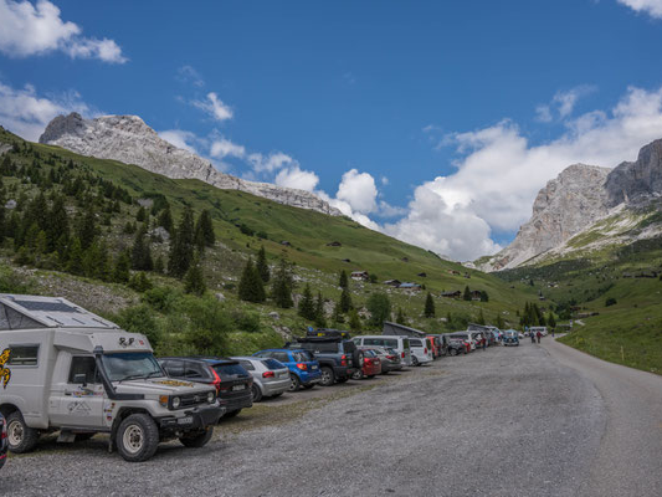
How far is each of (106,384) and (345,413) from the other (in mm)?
7162

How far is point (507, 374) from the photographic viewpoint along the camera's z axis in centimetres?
2305

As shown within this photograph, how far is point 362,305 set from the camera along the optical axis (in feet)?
259

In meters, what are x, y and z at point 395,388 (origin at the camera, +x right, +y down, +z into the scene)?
(3.00, 6.47, 19.43)

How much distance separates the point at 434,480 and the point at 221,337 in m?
21.7

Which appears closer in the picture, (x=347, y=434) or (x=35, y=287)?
(x=347, y=434)

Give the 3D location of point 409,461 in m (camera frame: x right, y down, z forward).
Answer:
(1.48, 4.02, 7.90)

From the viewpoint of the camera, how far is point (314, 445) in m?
9.36

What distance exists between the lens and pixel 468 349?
48239 mm

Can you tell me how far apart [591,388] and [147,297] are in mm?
36921

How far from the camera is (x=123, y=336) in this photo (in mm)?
10159

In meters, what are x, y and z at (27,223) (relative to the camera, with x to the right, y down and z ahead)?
(-43.77, -3.65, 62.85)

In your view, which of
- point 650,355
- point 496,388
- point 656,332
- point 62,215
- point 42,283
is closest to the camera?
point 496,388

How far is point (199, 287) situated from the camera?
52927 millimetres

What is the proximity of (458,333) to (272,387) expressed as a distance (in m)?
37.9

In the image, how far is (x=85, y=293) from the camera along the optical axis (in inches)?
1517

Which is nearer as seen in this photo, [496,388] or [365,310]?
[496,388]

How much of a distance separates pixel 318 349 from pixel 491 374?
980 centimetres

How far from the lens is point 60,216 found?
212 ft

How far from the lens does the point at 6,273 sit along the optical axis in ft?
118

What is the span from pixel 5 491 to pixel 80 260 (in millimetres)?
52510

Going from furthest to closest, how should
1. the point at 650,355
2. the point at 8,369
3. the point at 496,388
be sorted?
the point at 650,355 > the point at 496,388 > the point at 8,369
